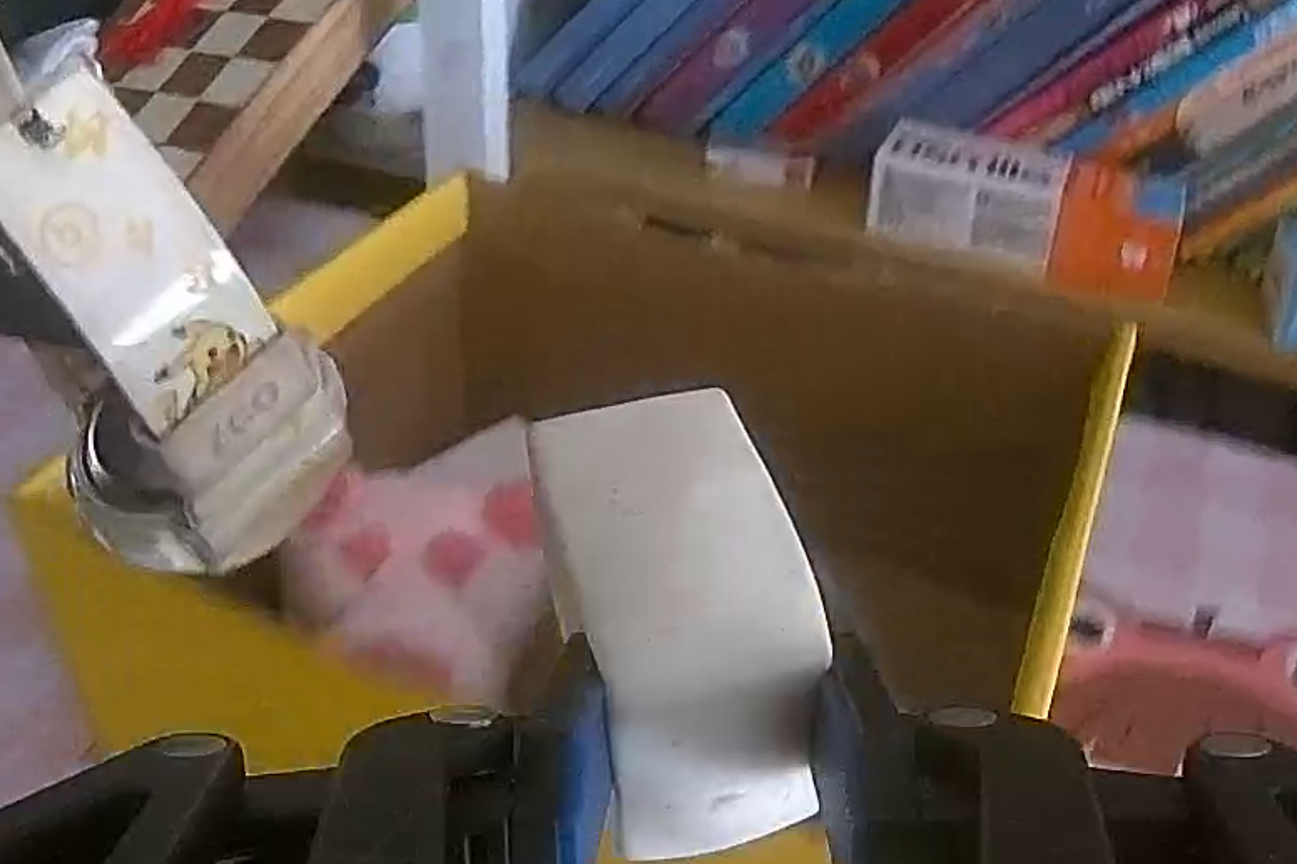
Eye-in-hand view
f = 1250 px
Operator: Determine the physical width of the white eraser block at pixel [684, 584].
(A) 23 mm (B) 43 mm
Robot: (A) 23 mm
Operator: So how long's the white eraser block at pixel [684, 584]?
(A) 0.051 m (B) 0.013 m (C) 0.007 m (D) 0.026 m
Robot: (A) 0.051 m
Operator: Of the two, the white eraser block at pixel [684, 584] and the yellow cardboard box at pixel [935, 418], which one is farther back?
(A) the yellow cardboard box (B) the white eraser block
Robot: (A) the yellow cardboard box
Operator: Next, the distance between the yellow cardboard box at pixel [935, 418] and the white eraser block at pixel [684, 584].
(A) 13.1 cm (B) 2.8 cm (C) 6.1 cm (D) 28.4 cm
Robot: (D) 28.4 cm
